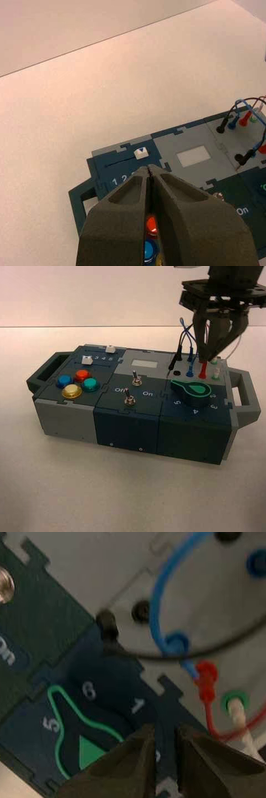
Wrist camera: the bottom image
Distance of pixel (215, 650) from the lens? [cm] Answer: 17.6 centimetres.
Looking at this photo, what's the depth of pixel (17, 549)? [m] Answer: Its depth is about 0.179 metres.
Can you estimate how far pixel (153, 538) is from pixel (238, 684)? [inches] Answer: That's roughly 3.5 inches.
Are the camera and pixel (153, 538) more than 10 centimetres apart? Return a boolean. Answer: True
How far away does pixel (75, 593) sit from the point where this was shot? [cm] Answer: Pixel (75, 593) sits about 18.1 centimetres away.
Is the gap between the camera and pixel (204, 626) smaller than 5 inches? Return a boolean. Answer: False
